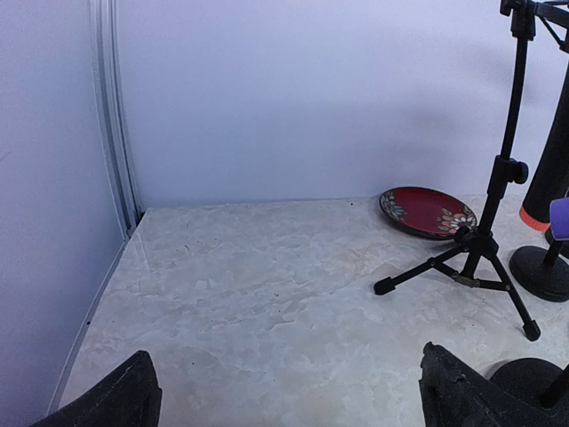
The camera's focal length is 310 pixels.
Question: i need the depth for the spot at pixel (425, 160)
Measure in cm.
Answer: The distance between the lens and the spot at pixel (425, 160) is 50.2 cm.

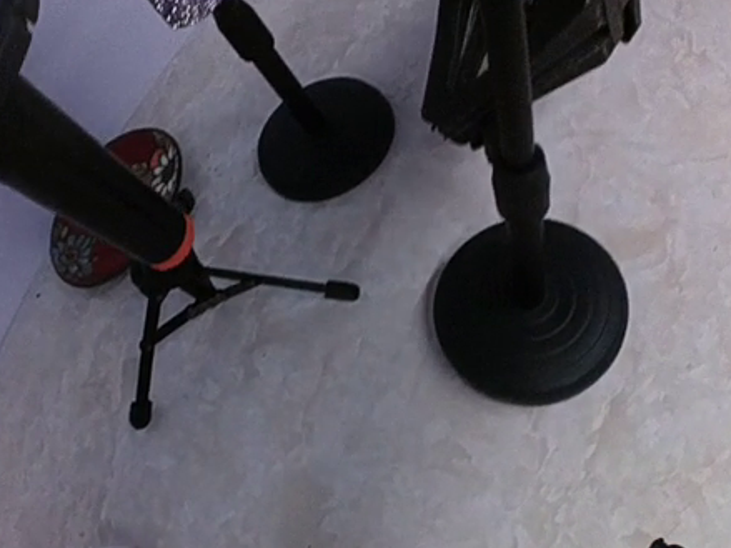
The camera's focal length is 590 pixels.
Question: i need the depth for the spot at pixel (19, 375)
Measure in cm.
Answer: The distance between the lens and the spot at pixel (19, 375) is 48.4 cm.

